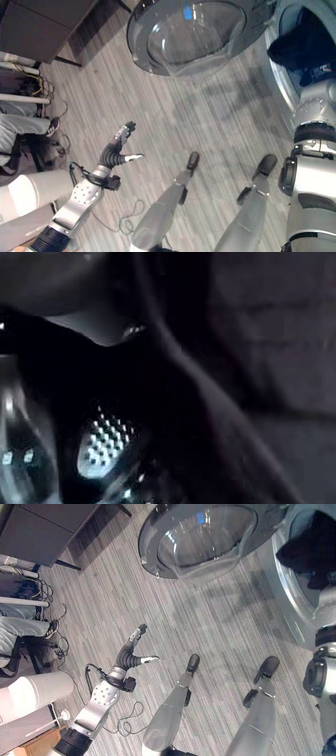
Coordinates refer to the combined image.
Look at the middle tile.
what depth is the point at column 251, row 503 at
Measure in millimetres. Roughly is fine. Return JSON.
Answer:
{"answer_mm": 63}
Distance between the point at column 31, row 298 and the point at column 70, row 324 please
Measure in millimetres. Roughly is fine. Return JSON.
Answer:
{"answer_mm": 11}
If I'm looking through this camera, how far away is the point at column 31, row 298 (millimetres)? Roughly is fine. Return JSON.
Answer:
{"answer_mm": 65}
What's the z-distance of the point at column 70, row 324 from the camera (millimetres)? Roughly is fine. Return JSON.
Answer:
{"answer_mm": 75}
